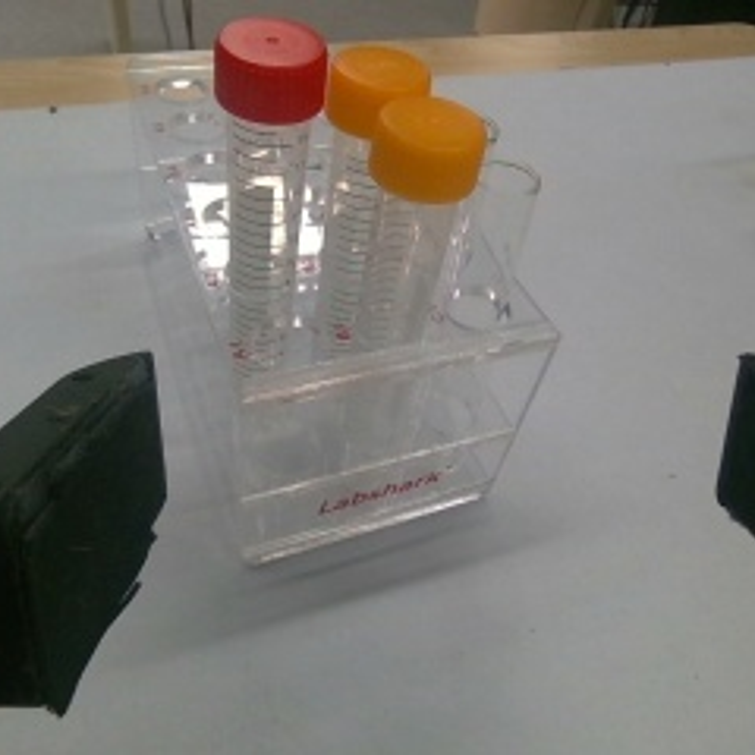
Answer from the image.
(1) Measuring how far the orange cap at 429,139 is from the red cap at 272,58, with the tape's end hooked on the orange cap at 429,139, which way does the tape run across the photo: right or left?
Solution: left
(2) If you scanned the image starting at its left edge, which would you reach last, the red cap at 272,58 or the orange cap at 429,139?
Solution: the orange cap
